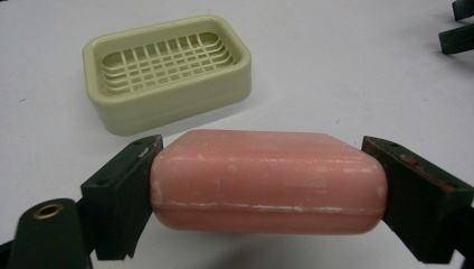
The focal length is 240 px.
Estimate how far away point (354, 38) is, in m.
0.265
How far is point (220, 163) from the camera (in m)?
0.073
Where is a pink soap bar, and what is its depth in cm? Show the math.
Position in the image: (240, 182)
Edges: (151, 178), (385, 186)
Apparent size = √((385 − 151)² + (186 − 178)²) = 234 px
Real size ≈ 7.2 cm
Distance = focal length × real size / apparent size = 240 × 7.2 / 234 = 7.4 cm
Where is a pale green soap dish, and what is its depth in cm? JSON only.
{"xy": [167, 70], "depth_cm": 20.0}
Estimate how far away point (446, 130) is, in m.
0.194
